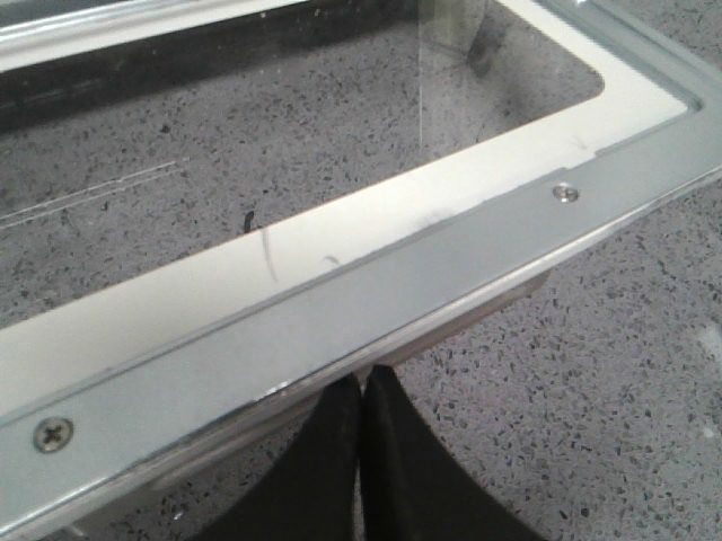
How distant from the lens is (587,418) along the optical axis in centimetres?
19.4

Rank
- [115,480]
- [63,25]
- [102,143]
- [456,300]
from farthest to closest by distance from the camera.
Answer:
1. [102,143]
2. [63,25]
3. [456,300]
4. [115,480]

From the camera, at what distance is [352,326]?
10.0cm

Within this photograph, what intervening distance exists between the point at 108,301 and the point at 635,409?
17.8 cm

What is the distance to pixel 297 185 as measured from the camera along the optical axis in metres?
0.216

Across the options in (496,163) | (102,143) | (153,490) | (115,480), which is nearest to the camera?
(115,480)

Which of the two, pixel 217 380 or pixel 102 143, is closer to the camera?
pixel 217 380

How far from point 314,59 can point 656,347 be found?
18.3 cm

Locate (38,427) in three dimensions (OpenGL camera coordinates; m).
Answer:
(-0.049, -0.027, -0.085)

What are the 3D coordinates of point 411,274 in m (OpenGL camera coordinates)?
(0.010, -0.005, -0.107)

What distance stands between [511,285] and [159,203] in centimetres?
14.1

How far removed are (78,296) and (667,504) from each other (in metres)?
0.205

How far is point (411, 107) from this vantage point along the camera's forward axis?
245 mm

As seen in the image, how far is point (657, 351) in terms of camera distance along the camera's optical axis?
210 millimetres

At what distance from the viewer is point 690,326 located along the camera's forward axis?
0.218 m

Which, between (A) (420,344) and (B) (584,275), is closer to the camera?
(A) (420,344)

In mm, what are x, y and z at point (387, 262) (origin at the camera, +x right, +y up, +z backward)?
(5, -3, -109)

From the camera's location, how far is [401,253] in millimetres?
111

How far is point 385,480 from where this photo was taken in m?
0.073

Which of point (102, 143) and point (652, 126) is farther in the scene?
point (102, 143)

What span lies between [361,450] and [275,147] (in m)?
0.152

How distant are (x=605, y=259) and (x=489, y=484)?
0.102 m

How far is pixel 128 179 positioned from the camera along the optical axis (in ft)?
0.673
